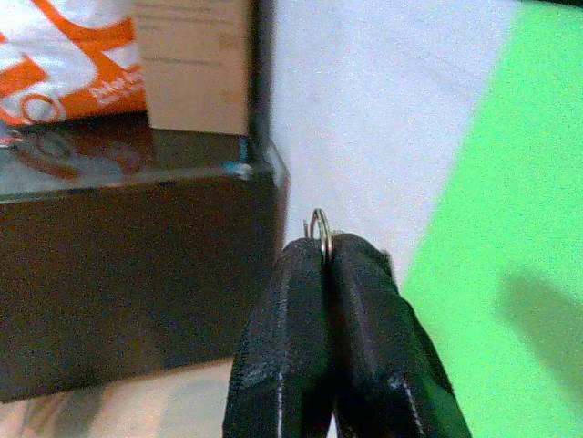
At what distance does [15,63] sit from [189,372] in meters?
0.683

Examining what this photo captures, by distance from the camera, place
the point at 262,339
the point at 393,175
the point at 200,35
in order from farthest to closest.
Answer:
1. the point at 200,35
2. the point at 393,175
3. the point at 262,339

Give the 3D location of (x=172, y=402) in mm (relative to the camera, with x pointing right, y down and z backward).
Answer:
(-265, 418, -817)

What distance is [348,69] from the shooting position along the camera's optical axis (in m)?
0.323

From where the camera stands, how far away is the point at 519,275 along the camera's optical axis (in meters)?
0.160

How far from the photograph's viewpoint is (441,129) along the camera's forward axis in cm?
21.1

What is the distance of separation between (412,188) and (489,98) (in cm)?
8.3

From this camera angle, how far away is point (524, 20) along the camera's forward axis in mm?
148

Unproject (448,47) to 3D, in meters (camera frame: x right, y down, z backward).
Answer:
(0.083, -0.089, -0.196)

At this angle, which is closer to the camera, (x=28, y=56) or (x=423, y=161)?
(x=423, y=161)

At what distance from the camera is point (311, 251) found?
84 mm

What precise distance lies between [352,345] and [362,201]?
0.269m

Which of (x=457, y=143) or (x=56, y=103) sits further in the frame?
(x=56, y=103)

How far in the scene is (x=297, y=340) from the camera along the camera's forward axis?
5.9cm

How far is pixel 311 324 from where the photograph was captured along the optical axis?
0.205 feet

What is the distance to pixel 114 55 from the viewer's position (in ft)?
1.823

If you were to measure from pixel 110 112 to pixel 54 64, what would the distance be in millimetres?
102

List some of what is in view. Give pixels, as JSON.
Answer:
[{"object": "thin metal key ring", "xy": [321, 229]}]
